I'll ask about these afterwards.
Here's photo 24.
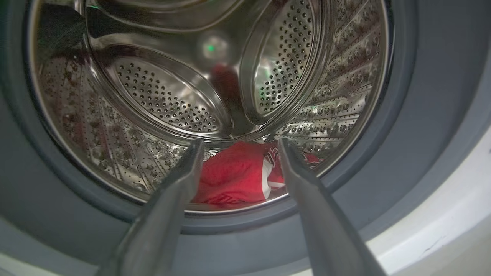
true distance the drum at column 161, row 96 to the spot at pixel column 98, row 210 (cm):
34.3
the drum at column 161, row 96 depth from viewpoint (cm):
47.2
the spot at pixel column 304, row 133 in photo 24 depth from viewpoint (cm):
47.1
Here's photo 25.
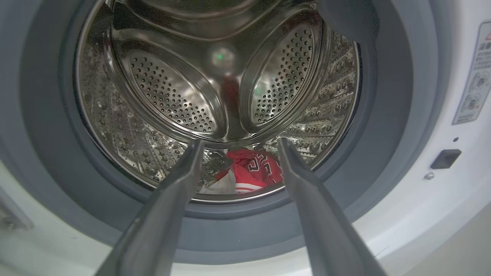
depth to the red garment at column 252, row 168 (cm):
41.0
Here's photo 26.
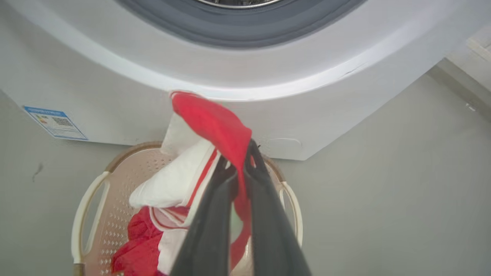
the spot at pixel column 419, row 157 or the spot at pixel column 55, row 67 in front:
spot at pixel column 55, row 67
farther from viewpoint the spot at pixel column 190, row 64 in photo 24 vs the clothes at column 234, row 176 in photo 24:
spot at pixel column 190, row 64 in photo 24
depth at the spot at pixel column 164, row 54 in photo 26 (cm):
25.1
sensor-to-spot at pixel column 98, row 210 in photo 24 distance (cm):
18.1
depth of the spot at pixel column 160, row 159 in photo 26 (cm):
36.0
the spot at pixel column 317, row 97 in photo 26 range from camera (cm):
30.2
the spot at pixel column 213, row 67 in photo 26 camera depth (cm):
27.2
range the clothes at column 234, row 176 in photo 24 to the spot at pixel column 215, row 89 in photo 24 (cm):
25.9
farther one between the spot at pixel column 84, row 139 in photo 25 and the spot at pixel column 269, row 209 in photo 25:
spot at pixel column 269, row 209 in photo 25
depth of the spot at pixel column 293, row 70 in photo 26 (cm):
28.1
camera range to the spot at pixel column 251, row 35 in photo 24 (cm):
42.2
